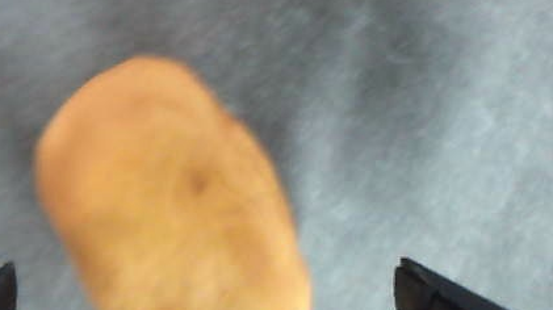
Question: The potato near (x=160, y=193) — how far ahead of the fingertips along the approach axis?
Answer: Around 0.010 m

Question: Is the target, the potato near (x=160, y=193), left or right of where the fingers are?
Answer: Left

